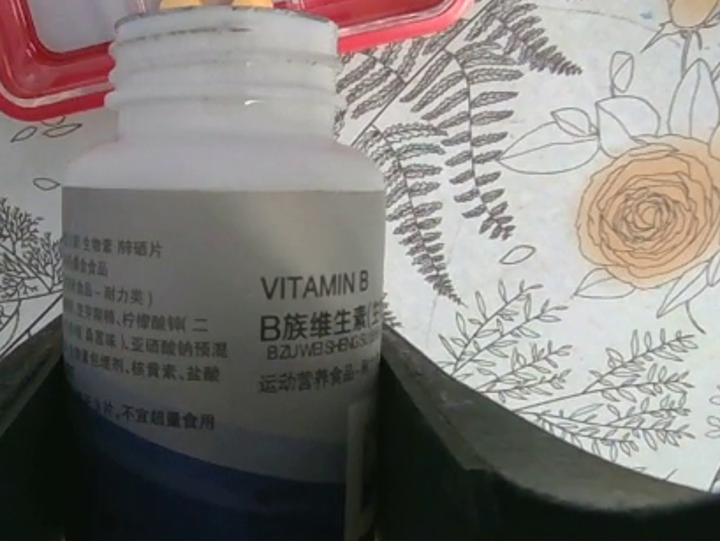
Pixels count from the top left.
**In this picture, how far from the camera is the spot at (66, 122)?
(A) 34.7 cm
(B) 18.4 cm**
(B)

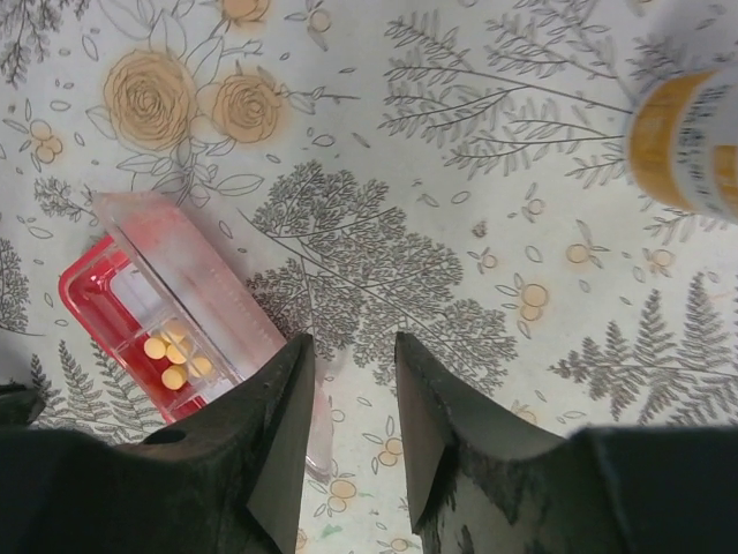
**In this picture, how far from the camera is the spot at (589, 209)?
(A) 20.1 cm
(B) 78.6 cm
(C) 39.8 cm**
(A)

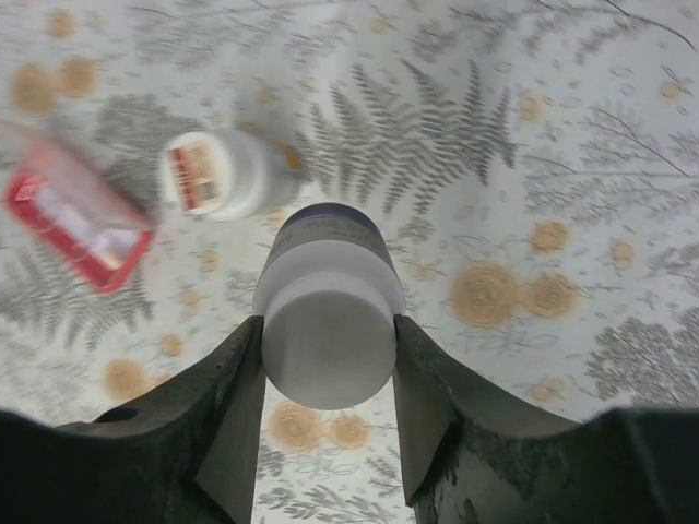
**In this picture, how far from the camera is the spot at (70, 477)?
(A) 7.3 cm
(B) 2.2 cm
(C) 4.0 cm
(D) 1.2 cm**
(C)

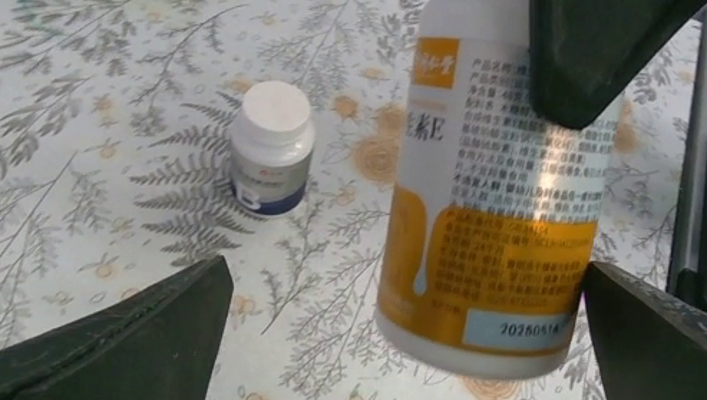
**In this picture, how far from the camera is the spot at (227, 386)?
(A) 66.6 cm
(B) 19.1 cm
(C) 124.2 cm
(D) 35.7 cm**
(D)

